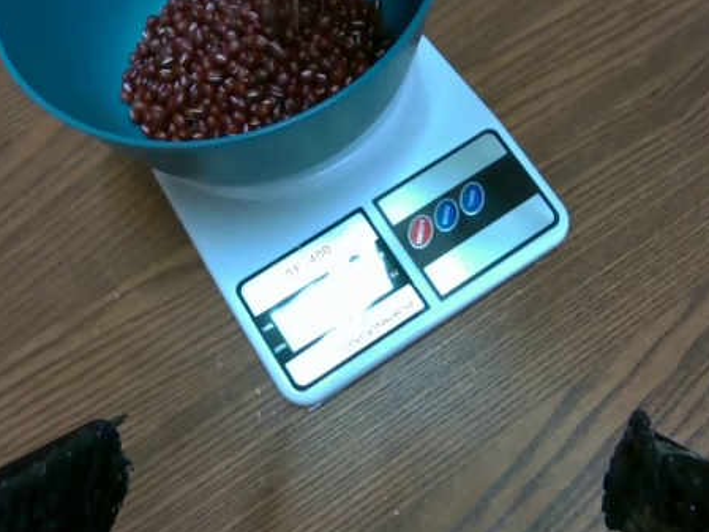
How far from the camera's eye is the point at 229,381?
23.8 cm

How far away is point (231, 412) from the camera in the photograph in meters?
0.234

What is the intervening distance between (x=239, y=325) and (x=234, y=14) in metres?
0.145

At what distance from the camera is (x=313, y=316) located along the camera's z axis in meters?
0.226

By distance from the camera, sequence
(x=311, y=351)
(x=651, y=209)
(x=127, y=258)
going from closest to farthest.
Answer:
(x=311, y=351)
(x=651, y=209)
(x=127, y=258)

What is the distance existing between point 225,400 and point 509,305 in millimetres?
138

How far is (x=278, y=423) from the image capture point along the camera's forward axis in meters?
0.230

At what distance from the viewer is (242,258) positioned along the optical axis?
0.235 meters

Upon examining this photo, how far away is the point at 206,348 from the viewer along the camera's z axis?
9.63 inches

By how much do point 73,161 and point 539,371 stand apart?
10.45 inches

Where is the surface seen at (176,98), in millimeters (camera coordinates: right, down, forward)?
(-78, -73, 227)

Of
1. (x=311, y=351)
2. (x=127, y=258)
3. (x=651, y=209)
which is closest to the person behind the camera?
(x=311, y=351)

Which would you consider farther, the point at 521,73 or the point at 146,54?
the point at 521,73

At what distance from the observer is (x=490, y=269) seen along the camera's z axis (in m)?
0.227

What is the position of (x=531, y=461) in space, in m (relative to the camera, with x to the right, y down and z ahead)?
(0.075, 0.083, 0.214)

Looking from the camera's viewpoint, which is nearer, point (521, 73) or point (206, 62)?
point (206, 62)

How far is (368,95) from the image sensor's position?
175mm

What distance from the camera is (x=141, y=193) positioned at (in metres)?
0.276

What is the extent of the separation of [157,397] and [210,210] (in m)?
0.090

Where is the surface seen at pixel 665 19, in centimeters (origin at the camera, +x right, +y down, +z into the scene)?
(17.3, -13.7, 27.7)

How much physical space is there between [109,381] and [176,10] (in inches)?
7.09

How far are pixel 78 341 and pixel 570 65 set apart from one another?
0.955ft

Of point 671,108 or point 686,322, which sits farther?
point 671,108
